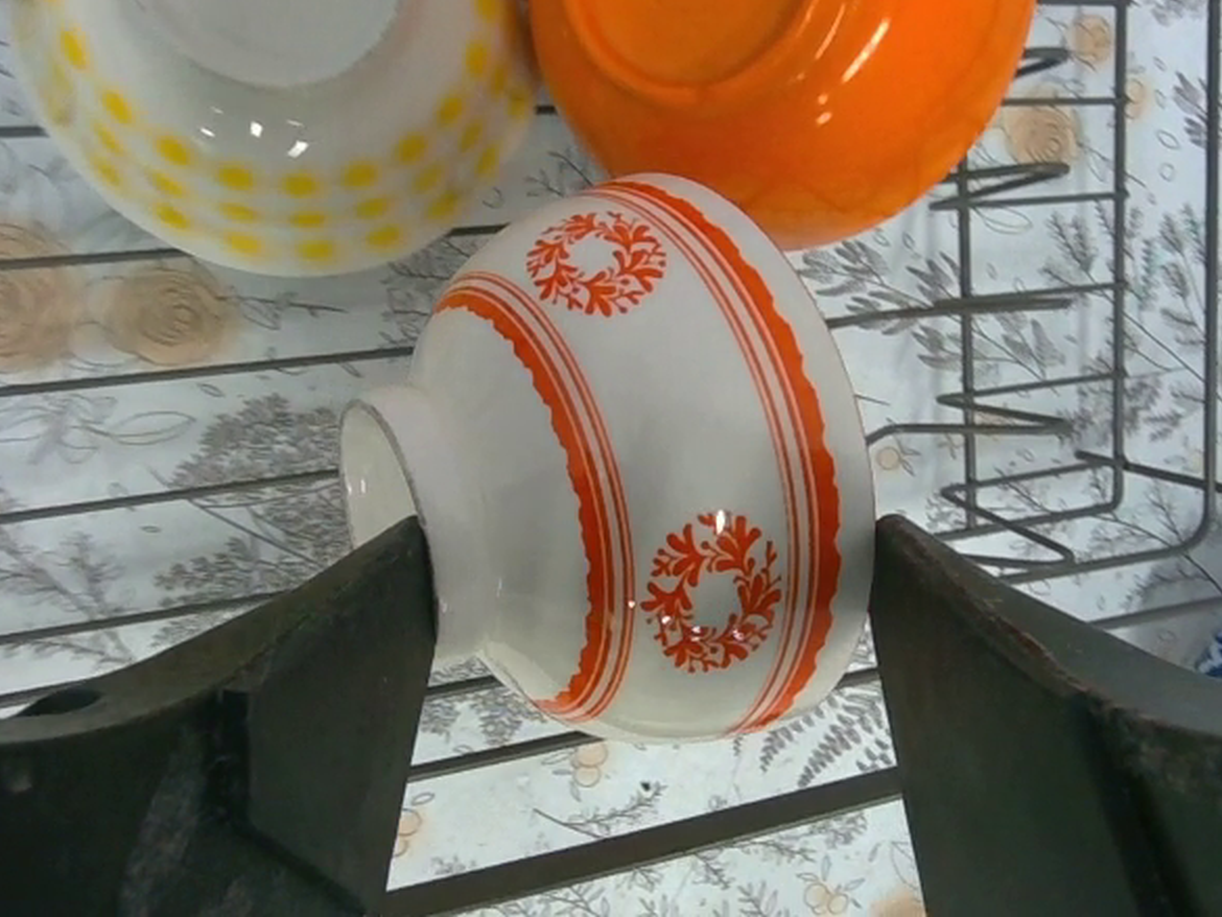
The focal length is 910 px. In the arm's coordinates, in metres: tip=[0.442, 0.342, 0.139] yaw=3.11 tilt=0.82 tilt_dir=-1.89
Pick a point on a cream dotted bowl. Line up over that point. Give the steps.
Cream dotted bowl: at (276, 61)
Going straight down, the gripper lands at: (653, 537)
Error right in the image ≈ -0.060 m
Error up in the image ≈ 0.087 m
Image right, in the arm's axes = (cos(yaw), sin(yaw)) = (cos(3.11), sin(3.11)) = (-1.000, 0.032)
Image up, in the arm's axes = (-sin(yaw), cos(yaw)) = (-0.032, -1.000)
Move = error right * image right + error up * image up = -0.060 * (-1.000, 0.032) + 0.087 * (-0.032, -1.000) = (0.057, -0.089) m
Target = tip + move = (0.442, 0.342) + (0.057, -0.089) = (0.499, 0.253) m
Length of the move = sqrt(0.057^2 + (-0.089)^2) = 0.106 m
Lined up before moving (within 0.02 m)? 0.106 >= 0.02, so no
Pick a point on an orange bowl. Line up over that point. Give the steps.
Orange bowl: at (782, 51)
Going straight down, the gripper lands at: (653, 537)
Error right in the image ≈ 0.031 m
Error up in the image ≈ 0.086 m
Image right, in the arm's axes = (cos(yaw), sin(yaw)) = (cos(3.11), sin(3.11)) = (-1.000, 0.032)
Image up, in the arm's axes = (-sin(yaw), cos(yaw)) = (-0.032, -1.000)
Move = error right * image right + error up * image up = 0.031 * (-1.000, 0.032) + 0.086 * (-0.032, -1.000) = (-0.034, -0.085) m
Target = tip + move = (0.442, 0.342) + (-0.034, -0.085) = (0.408, 0.257) m
Length of the move = sqrt((-0.034)^2 + (-0.085)^2) = 0.092 m
Lined up before moving (within 0.02 m)? 0.092 >= 0.02, so no
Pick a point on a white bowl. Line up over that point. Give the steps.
White bowl: at (615, 441)
Going straight down, the gripper lands at: (653, 537)
Error right in the image ≈ -0.010 m
Error up in the image ≈ 0.018 m
Image right, in the arm's axes = (cos(yaw), sin(yaw)) = (cos(3.11), sin(3.11)) = (-1.000, 0.032)
Image up, in the arm's axes = (-sin(yaw), cos(yaw)) = (-0.032, -1.000)
Move = error right * image right + error up * image up = -0.010 * (-1.000, 0.032) + 0.018 * (-0.032, -1.000) = (0.009, -0.018) m
Target = tip + move = (0.442, 0.342) + (0.009, -0.018) = (0.451, 0.324) m
Length of the move = sqrt(0.009^2 + (-0.018)^2) = 0.02012 m
Lined up before moving (within 0.02 m)? 0.02012 >= 0.02, so no
